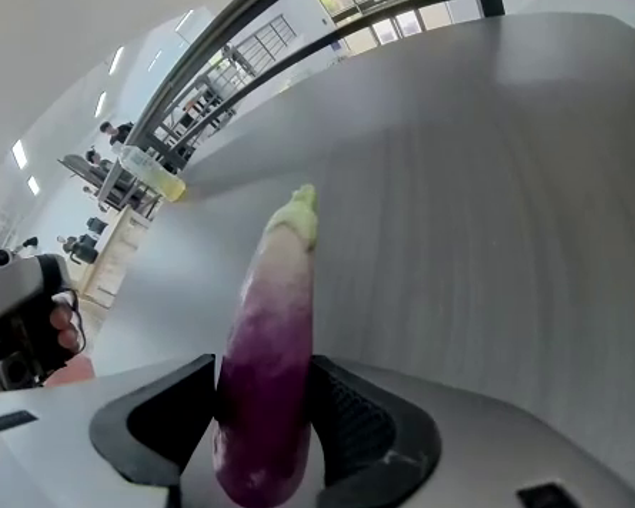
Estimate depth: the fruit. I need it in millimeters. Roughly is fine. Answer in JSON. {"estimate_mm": 75}
